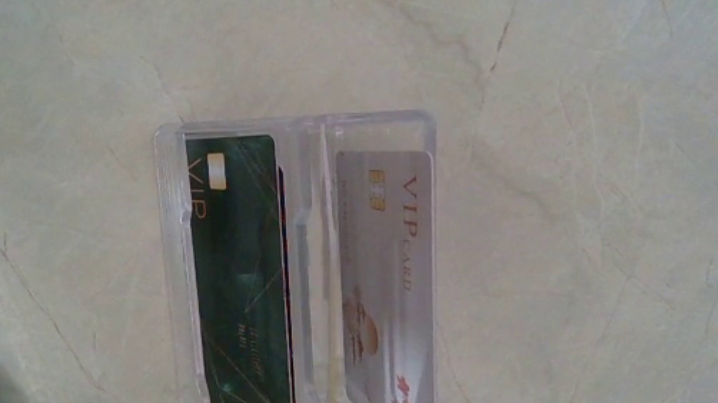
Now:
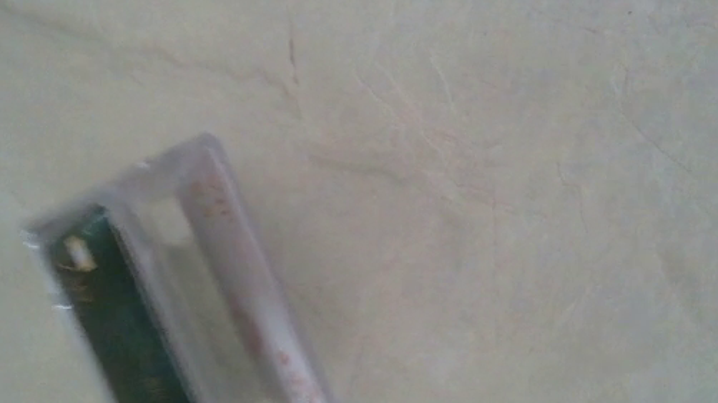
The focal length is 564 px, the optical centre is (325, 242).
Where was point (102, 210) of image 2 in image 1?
[268, 143]
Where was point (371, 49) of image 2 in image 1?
[584, 66]
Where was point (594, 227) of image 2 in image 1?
[713, 337]
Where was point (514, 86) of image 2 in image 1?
[708, 165]
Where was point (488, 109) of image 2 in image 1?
[670, 178]
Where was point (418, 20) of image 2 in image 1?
[646, 55]
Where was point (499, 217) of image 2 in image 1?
[628, 291]
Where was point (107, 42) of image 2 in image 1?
out of view
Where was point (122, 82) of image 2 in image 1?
out of view
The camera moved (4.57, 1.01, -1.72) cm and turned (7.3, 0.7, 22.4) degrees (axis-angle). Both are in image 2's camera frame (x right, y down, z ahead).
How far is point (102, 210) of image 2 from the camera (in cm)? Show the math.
Match in image 1: (268, 143)
Lens distortion: small
With the camera's turn undone = (268, 143) rotated by (-7.3, -0.7, -22.4) degrees = (243, 244)
Parallax in x = 243 − 102 = 141 px
Pixels from centre = 243 − 325 = -82 px
Depth = (focal length × move right − pixels from centre × move ahead) ÷ parallax = (564 × 4.57 − (-82) × (-1.72)) ÷ 141 = (2577.48 − 141.04) ÷ 141 = 2436.44 ÷ 141 = 17.3 cm
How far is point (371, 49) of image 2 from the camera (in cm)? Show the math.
Match in image 1: (584, 66)
Lens distortion: small
With the camera's turn undone = (584, 66) rotated by (-7.3, -0.7, -22.4) degrees = (497, 62)
Parallax in x = 497 − 371 = 126 px
Pixels from centre = 497 − 325 = 172 px
Depth = (focal length × move right − pixels from centre × move ahead) ÷ parallax = (564 × 4.57 − 172 × (-1.72)) ÷ 126 = (2577.48 − (-295.84)) ÷ 126 = 2873.32 ÷ 126 = 22.8 cm
